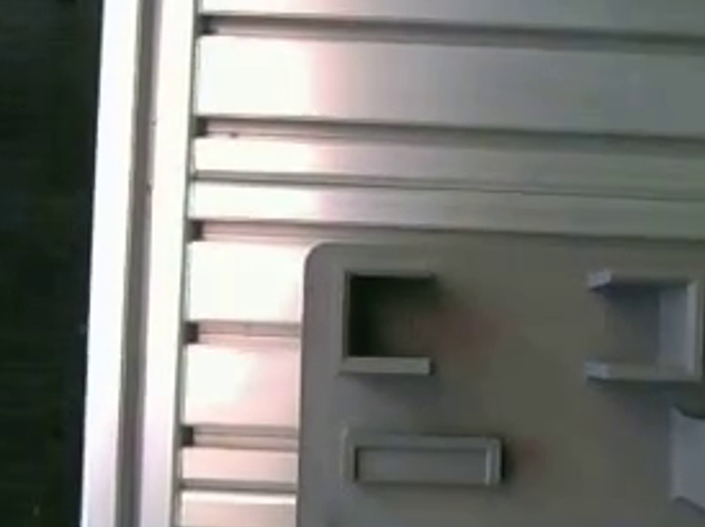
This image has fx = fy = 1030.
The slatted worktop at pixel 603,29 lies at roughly 0.398 meters from the camera.
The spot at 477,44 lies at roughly 0.401 meters from the camera.
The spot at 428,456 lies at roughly 0.373 meters from the camera.
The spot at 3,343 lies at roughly 1.259 meters from the camera.
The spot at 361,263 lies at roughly 0.360 meters from the camera.
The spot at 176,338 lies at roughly 0.397 meters from the camera.
